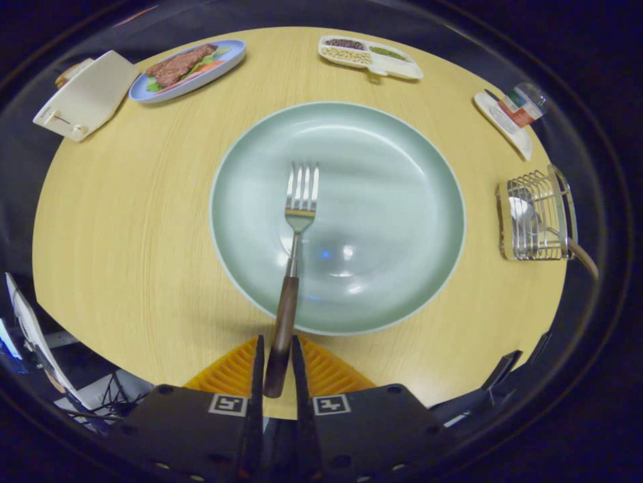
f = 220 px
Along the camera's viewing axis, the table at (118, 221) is 15.7 centimetres out.
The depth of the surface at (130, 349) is 14.4 centimetres.
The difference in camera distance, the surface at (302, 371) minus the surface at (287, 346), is -3.5 centimetres.
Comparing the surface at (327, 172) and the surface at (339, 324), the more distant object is the surface at (327, 172).
